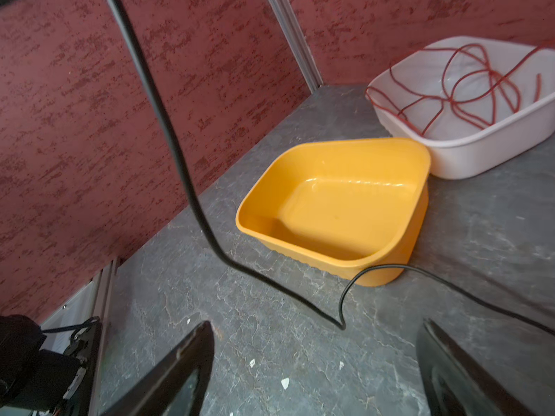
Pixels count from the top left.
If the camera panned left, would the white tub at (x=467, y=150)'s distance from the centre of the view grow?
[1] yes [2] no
[1]
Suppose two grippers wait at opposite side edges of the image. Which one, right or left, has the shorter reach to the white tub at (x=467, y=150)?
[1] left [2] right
[2]
